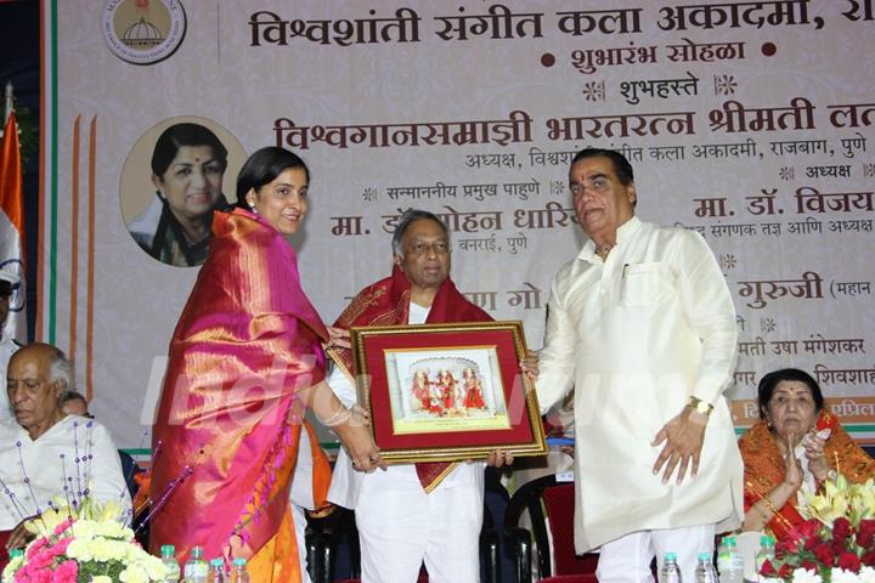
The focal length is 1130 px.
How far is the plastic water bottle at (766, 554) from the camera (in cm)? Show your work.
Edge pixels: (767, 534), (760, 571)
True size ≈ 9.6 cm
Size in pixels = √((767 − 760)² + (571 − 534)²) = 38 px
Depth = focal length × true size / size in pixels = 1130 × 9.6 / 38 = 285.5 cm
